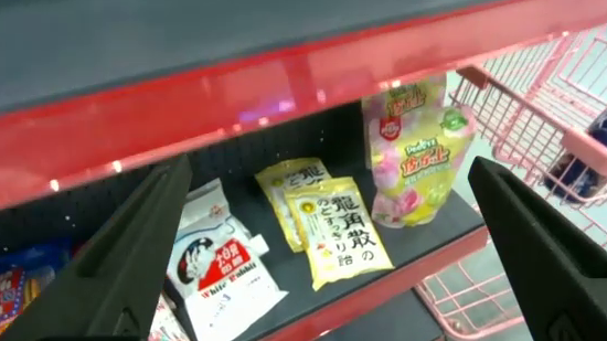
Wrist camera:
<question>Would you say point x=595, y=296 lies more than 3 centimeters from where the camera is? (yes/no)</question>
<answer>yes</answer>
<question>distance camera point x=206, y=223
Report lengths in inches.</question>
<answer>Roughly 22.5 inches from the viewpoint.</answer>
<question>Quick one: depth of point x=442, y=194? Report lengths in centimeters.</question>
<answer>Point x=442, y=194 sits about 61.4 centimeters away.</answer>
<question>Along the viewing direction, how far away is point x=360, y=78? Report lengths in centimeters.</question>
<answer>About 24.1 centimeters from the camera.</answer>
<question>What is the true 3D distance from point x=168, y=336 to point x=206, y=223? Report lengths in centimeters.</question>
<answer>That's roughly 16.9 centimeters.</answer>
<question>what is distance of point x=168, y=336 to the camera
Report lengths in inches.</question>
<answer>Somewhere near 18.8 inches.</answer>
